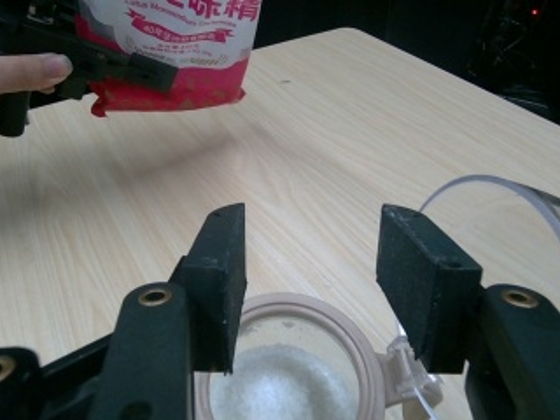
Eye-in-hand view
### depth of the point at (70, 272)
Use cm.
29.3

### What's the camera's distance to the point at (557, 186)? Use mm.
377

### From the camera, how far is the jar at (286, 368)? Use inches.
6.7

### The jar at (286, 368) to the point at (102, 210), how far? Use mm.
245

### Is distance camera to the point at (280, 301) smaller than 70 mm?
nope

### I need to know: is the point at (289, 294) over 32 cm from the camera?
nope

